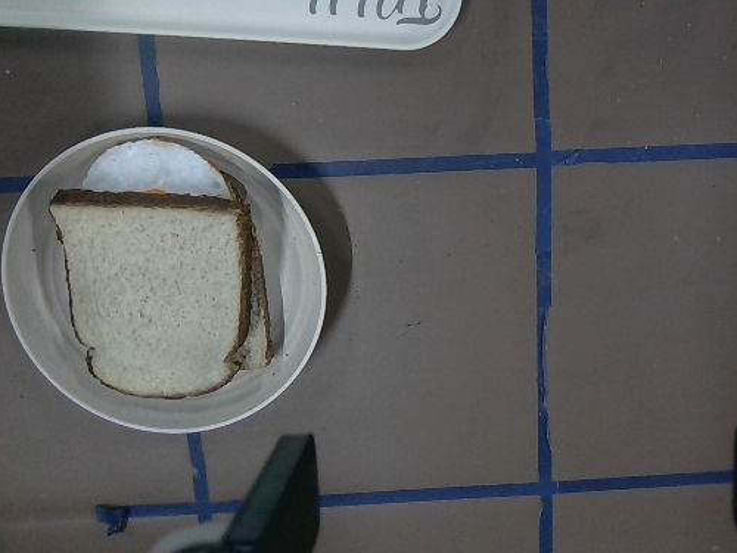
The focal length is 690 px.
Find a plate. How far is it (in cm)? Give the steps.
Location: (33, 254)
Endpoints: (163, 129), (163, 431)
Span in the image = 431 - 129 = 302 px
Physical span ≈ 20.0 cm
Depth = focal length · physical span / span in the image = 690 · 20.0 / 302 = 45.7 cm
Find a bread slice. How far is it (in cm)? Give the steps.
Location: (158, 264)
Endpoints: (70, 294), (249, 294)
Span in the image = 249 - 70 = 179 px
Physical span ≈ 10.7 cm
Depth = focal length · physical span / span in the image = 690 · 10.7 / 179 = 41.2 cm
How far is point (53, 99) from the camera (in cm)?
42.8
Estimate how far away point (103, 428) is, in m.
0.475
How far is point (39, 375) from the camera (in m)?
0.467
